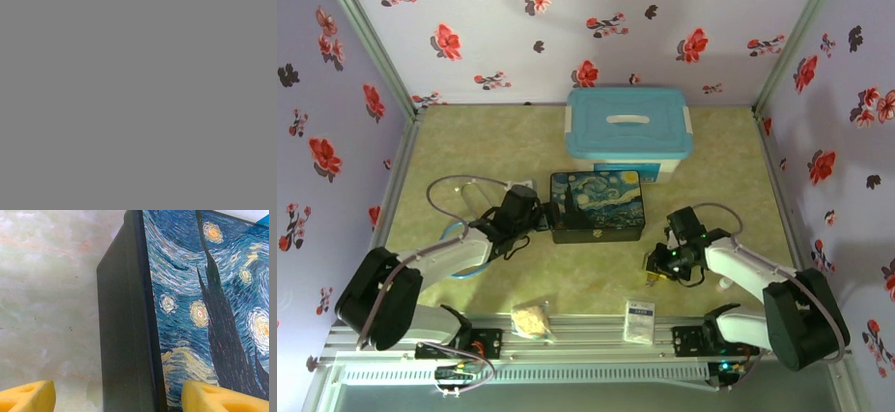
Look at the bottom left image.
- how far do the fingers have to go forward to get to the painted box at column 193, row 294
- About 3.7 cm.
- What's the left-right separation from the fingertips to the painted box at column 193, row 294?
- Looks like 4.2 cm to the right.
